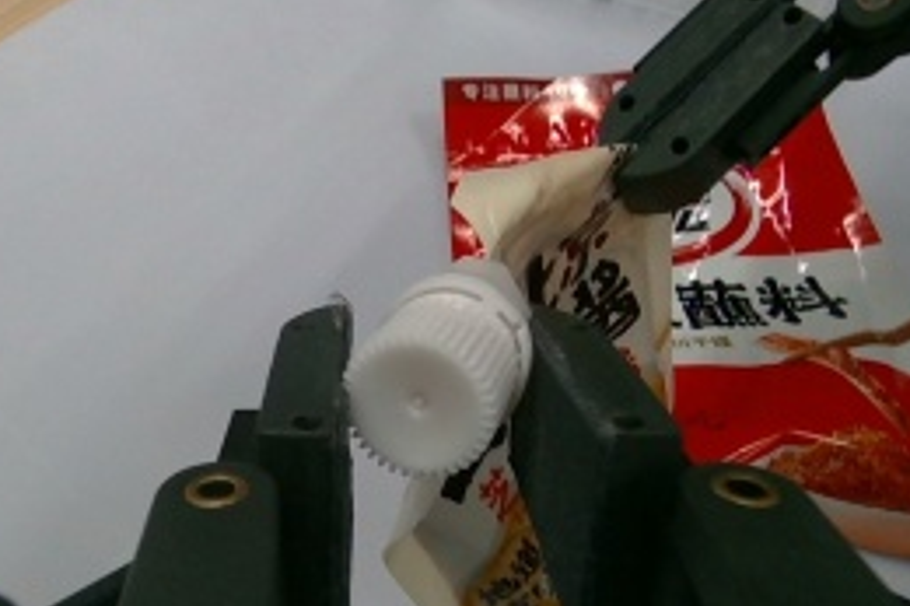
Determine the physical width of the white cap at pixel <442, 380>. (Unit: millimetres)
18 mm
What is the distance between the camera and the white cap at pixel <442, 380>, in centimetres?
8.7 cm
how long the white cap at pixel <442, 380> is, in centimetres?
2.7 cm
